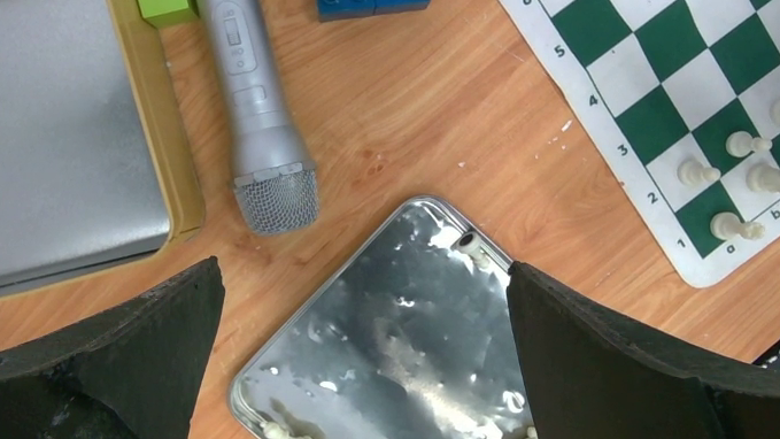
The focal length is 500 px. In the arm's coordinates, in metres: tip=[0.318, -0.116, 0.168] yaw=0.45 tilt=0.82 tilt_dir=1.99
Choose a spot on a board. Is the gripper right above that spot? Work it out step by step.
Board: at (684, 25)
Going straight down, the gripper lands at: (358, 223)
Error right in the picture ≈ 0.200 m
Error up in the picture ≈ 0.124 m
Picture right, in the arm's axes = (cos(yaw), sin(yaw)) = (cos(0.45), sin(0.45)) = (0.900, 0.435)
Picture up, in the arm's axes = (-sin(yaw), cos(yaw)) = (-0.435, 0.900)
Move = error right × picture right + error up × picture up = 0.200 × (0.900, 0.435) + 0.124 × (-0.435, 0.900) = (0.126, 0.199) m
Goal = tip + move = (0.318, -0.116) + (0.126, 0.199) = (0.444, 0.083) m
Distance to move = √(0.126² + 0.199²) = 0.236 m
Lined up (within 0.02 m)? 0.236 ≥ 0.02, so no
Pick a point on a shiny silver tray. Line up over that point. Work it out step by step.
Shiny silver tray: at (386, 376)
Going straight down, the gripper lands at: (358, 223)
Error right in the picture ≈ 0.019 m
Error up in the picture ≈ -0.098 m
Picture right, in the arm's axes = (cos(yaw), sin(yaw)) = (cos(0.45), sin(0.45)) = (0.900, 0.435)
Picture up, in the arm's axes = (-sin(yaw), cos(yaw)) = (-0.435, 0.900)
Move = error right × picture right + error up × picture up = 0.019 × (0.900, 0.435) + (-0.098) × (-0.435, 0.900) = (0.060, -0.080) m
Goal = tip + move = (0.318, -0.116) + (0.060, -0.080) = (0.378, -0.196) m
Distance to move = √(0.060² + (-0.080)²) = 0.100 m
Lined up already (within 0.02 m)? 0.100 ≥ 0.02, so no
